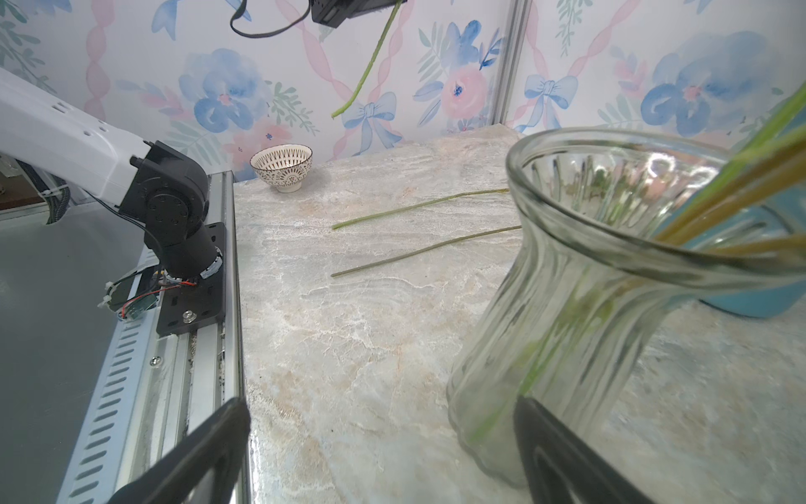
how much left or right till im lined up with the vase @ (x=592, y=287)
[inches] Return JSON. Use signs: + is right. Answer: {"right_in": 3.2}
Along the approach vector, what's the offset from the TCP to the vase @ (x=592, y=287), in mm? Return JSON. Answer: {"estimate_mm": 28}
